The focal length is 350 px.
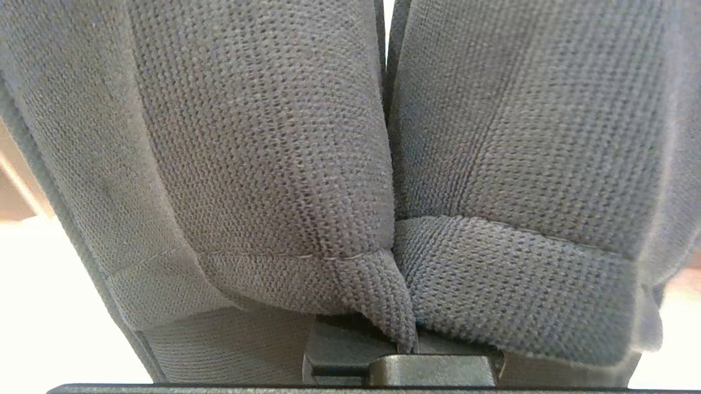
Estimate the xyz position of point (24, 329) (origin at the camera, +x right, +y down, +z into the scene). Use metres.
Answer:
(-0.667, 0.266, 0.708)

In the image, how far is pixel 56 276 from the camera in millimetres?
790

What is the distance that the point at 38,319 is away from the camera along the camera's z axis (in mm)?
724

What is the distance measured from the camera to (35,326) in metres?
0.71

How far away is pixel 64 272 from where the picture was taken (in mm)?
797

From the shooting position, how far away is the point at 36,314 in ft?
2.40

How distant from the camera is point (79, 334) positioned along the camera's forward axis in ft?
2.34

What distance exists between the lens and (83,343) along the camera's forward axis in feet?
2.30

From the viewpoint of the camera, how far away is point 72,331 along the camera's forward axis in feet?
2.35

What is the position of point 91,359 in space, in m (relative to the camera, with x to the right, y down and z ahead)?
(-0.514, 0.315, 0.683)
